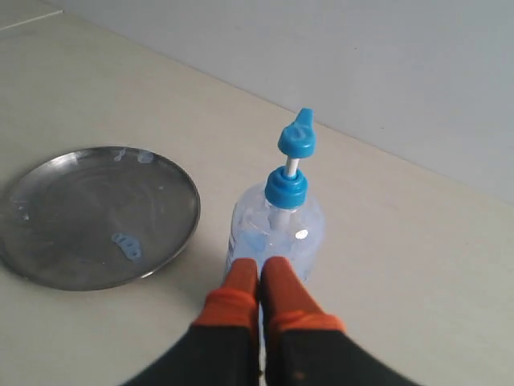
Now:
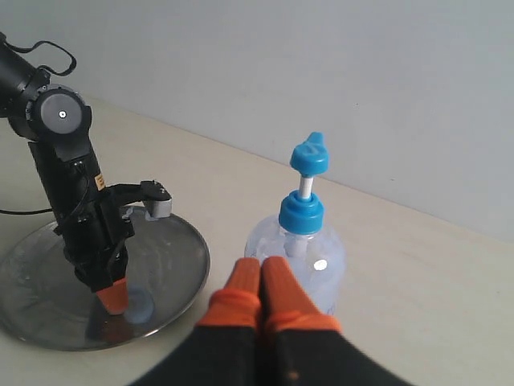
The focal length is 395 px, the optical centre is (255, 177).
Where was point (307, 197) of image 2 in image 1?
[292, 175]
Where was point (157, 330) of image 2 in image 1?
[151, 272]
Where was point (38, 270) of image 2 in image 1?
[36, 211]
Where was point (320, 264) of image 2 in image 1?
[301, 233]
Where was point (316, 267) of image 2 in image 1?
[297, 236]
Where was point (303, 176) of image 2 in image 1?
[290, 157]
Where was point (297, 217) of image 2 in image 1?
[282, 194]
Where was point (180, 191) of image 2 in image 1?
[176, 132]
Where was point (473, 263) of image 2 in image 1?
[449, 215]
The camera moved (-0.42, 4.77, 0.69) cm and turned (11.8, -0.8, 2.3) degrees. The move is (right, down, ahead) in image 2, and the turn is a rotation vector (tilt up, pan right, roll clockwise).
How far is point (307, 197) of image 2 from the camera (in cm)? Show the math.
Match in image 1: (292, 175)
Lens distortion: small
Without the rotation = (292, 175) rotated by (-11.8, 0.8, -2.3) degrees = (300, 256)
Disparity in y = 256 - 197 = 59 px
Pixels from centre = 256 - 177 = 79 px
Depth = (focal length * move down - pixels from centre * move ahead) / disparity = (395 * 4.77 - 79 * 0.69) / 59 = (1884.15 - 54.51) / 59 = 1829.64 / 59 = 31.0 cm
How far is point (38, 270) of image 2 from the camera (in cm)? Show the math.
Match in image 1: (36, 211)
Lens distortion: small
Without the rotation = (36, 211) rotated by (-11.8, 0.8, -2.3) degrees = (37, 304)
Disparity in y = 304 - 270 = 34 px
Pixels from centre = 304 - 177 = 127 px
Depth = (focal length * move down - pixels from centre * move ahead) / disparity = (395 * 4.77 - 127 * 0.69) / 34 = (1884.15 - 87.63) / 34 = 1796.52 / 34 = 52.8 cm
